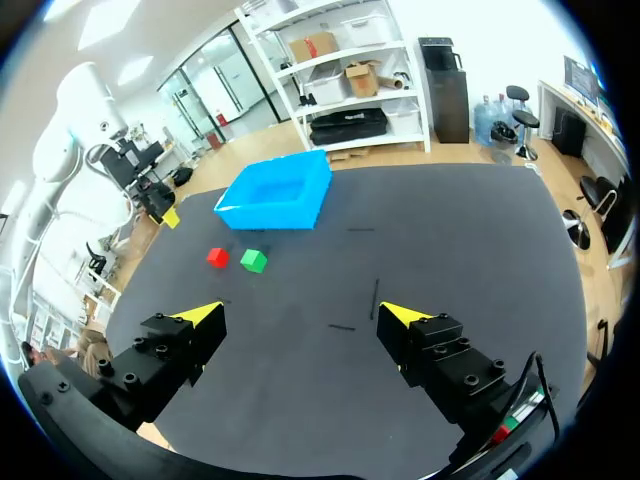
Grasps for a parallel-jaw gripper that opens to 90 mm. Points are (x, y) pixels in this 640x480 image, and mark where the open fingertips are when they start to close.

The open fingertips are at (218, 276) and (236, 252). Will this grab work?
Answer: No

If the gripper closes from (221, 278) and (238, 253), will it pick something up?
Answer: No

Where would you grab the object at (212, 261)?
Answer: [[207, 271], [232, 245]]

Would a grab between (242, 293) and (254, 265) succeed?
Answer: No

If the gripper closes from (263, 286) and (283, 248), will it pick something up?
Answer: No

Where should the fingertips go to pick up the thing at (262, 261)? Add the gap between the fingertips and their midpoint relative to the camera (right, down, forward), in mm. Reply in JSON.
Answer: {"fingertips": [[248, 277], [263, 251]], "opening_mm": 57, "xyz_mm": [-95, 56, 376]}

